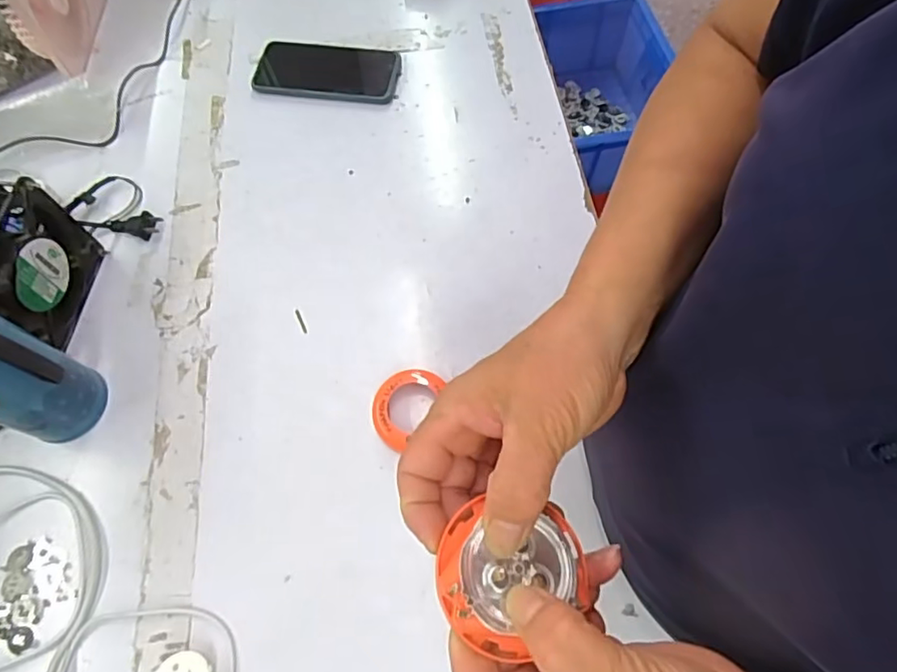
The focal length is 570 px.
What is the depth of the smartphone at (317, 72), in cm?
65.0
